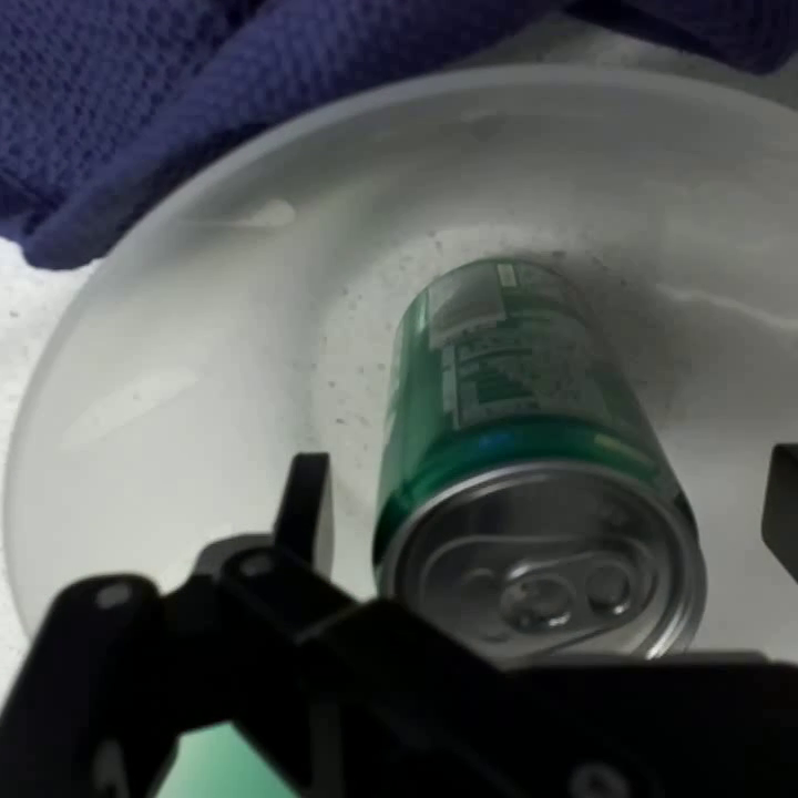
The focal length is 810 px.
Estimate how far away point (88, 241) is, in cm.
16.4
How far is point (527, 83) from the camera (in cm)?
11.8
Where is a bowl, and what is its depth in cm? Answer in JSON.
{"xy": [167, 389], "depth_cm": 20.4}
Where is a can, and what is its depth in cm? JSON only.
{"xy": [529, 442], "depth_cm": 13.3}
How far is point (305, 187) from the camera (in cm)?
18.1
